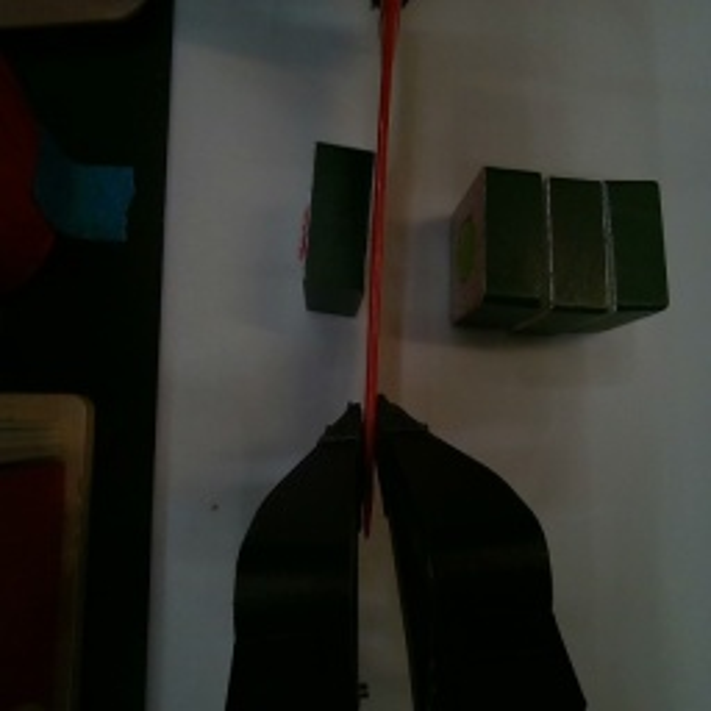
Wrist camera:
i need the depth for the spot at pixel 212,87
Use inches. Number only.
7.1
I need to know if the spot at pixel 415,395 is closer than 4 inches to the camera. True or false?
false
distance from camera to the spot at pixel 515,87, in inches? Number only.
7.4
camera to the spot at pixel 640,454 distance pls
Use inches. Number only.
6.7
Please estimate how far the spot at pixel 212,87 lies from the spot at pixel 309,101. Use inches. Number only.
1.6
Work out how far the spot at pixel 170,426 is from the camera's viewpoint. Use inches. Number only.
6.4
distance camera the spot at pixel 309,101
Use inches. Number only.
7.1
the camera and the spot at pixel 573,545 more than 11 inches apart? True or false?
false
